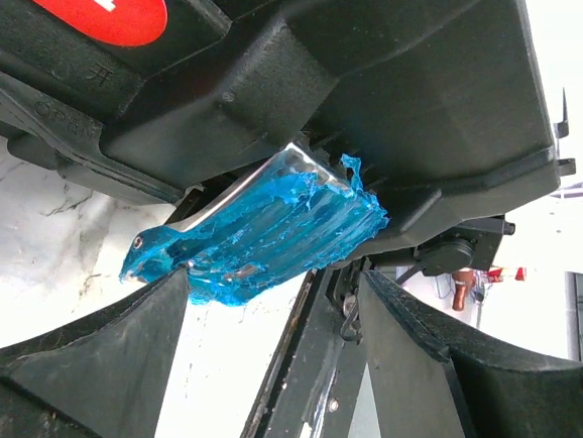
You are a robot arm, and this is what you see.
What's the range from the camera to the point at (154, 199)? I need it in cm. 12.1 centimetres.
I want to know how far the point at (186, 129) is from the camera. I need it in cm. 8.9 centimetres.
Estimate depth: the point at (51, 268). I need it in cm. 19.3 centimetres.
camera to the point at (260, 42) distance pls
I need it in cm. 7.6 centimetres.
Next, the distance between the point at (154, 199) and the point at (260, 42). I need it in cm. 6.4 centimetres.
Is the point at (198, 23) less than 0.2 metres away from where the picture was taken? Yes.
